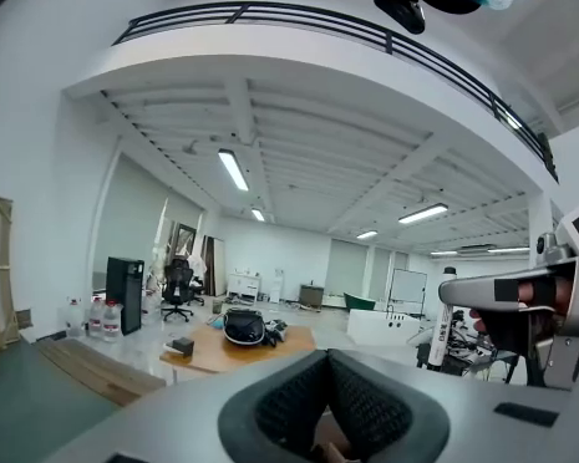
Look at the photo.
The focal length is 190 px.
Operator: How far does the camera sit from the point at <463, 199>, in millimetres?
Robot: 2398
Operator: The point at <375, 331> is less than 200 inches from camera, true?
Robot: Yes
